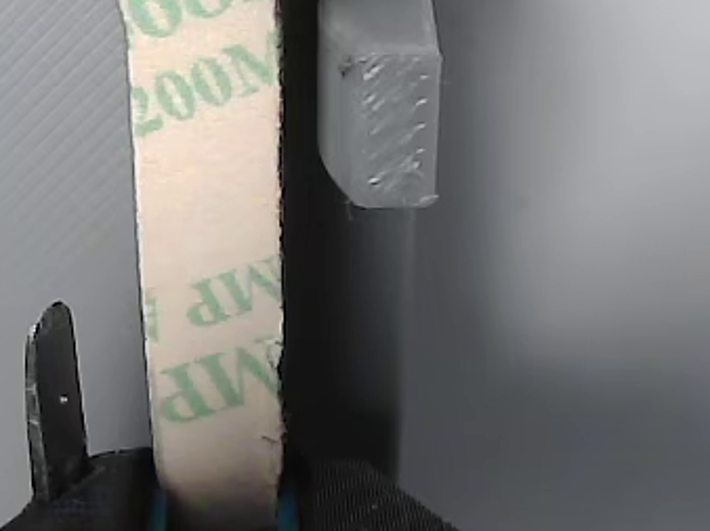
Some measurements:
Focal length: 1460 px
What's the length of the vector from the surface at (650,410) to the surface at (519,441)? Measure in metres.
The distance is about 0.019 meters.

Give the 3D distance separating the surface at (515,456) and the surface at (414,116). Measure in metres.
My estimate is 0.110 meters.

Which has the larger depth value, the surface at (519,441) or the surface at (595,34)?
It's the surface at (519,441).

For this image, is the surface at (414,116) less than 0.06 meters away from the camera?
No

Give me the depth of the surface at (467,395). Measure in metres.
The surface at (467,395) sits about 0.198 meters away.

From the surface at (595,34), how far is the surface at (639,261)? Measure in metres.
I get 0.033 meters.

